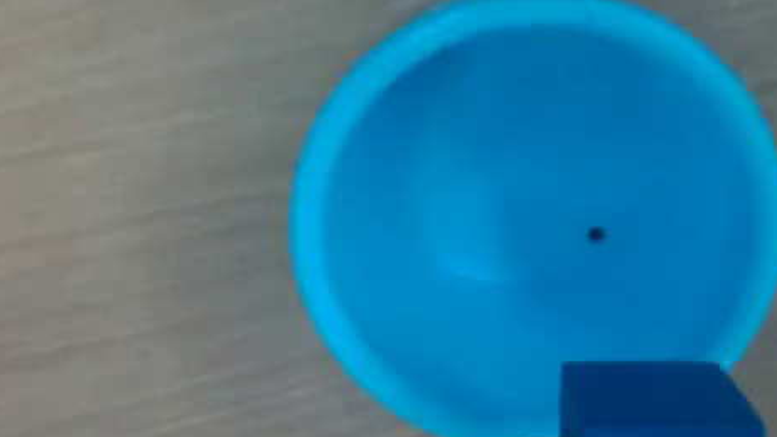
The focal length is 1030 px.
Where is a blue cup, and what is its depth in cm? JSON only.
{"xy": [538, 186], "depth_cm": 27.8}
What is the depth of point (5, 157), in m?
0.281
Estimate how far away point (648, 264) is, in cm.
26.2
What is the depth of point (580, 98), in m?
0.269
